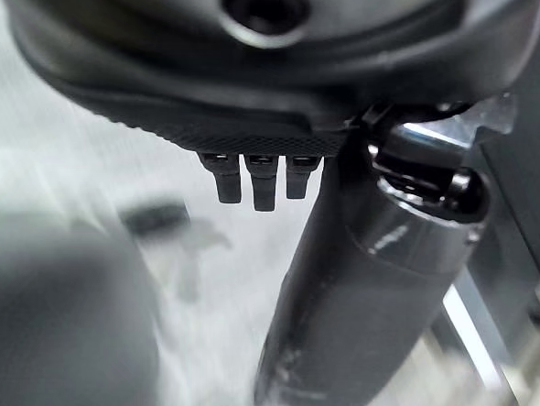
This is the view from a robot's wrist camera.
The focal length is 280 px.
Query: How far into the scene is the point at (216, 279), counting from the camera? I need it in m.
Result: I'd say 0.621 metres.
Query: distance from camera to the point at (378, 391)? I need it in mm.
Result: Estimated at 80 millimetres.
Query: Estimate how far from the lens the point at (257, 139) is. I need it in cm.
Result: 7.7 centimetres or so.
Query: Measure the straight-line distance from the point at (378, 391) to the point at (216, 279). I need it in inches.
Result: approx 22.5 inches
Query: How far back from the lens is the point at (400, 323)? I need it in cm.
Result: It's roughly 6.7 centimetres from the lens.
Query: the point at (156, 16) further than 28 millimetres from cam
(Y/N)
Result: Y
